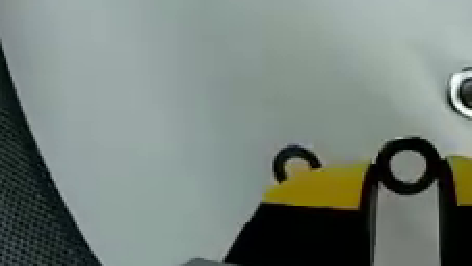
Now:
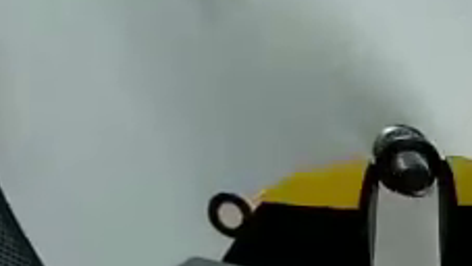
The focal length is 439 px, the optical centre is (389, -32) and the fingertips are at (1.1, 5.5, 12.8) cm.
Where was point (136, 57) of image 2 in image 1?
[201, 15]
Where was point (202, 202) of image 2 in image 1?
[266, 158]
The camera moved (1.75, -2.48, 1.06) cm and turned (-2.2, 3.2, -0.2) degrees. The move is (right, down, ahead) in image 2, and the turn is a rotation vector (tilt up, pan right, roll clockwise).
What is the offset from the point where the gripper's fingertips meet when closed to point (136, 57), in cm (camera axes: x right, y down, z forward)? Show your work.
Same point in image 1: (201, 15)
Lens distortion: too large to triangulate
Depth ≈ 16.6 cm
Right of the camera ≈ -11.1 cm
Down from the camera ≈ 3.9 cm
Offset = (right, down, depth) − fingertips = (-11.1, 3.9, 16.6) − (1.1, 5.5, 12.8) = (-12.2, -1.6, 3.8) cm
Would closing now pinch that exact spot? no
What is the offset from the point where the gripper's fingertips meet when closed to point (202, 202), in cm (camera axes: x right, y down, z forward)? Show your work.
Same point in image 1: (266, 158)
Lens distortion: too large to triangulate
Depth ≈ 14.9 cm
Right of the camera ≈ -7.7 cm
Down from the camera ≈ 9.6 cm
Offset = (right, down, depth) − fingertips = (-7.7, 9.6, 14.9) − (1.1, 5.5, 12.8) = (-8.8, 4.1, 2.1) cm
Would closing now pinch that exact spot? no
